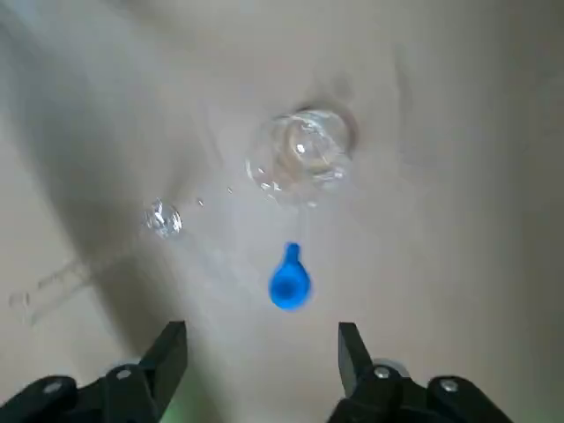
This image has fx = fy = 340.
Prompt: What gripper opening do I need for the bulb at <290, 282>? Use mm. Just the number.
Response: 28

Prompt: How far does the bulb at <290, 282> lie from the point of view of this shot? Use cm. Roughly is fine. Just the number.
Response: 24

